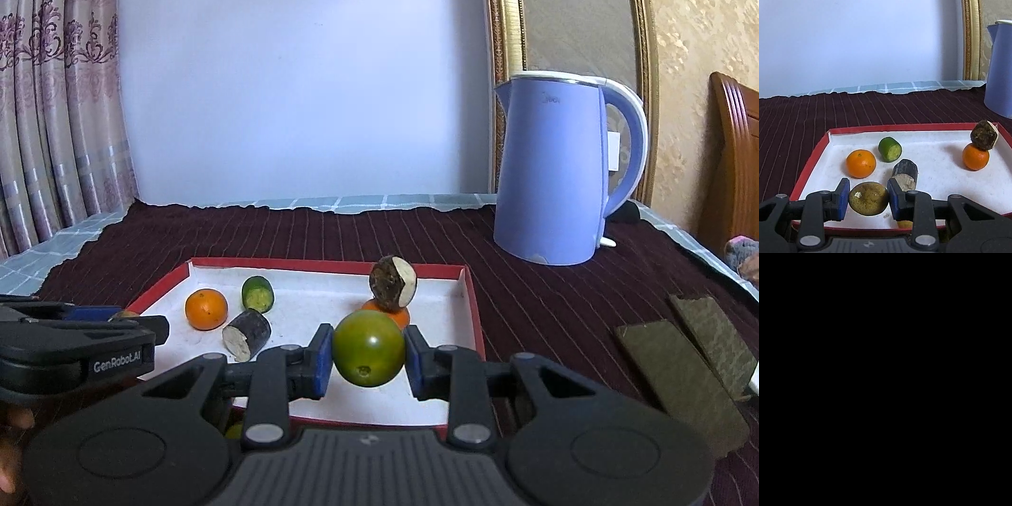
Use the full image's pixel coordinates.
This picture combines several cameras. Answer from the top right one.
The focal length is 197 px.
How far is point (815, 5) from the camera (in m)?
0.704
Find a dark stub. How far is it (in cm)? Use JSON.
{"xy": [905, 174], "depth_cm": 22.9}
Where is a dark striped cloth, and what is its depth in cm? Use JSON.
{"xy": [765, 139], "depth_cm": 39.6}
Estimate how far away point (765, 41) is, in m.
0.810
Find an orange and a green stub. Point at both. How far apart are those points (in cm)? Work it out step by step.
Orange: at (861, 164), depth ≈ 26.2 cm
Green stub: at (890, 146), depth ≈ 28.7 cm
Difference across the image ≈ 4.7 cm
Depth difference = 28.7 − 26.2 = 2.5 cm
Straight-line distance = √(difference across the image² + depth difference²) = √(4.7² + 2.5²) = 5.3 cm
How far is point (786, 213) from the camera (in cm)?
8.1
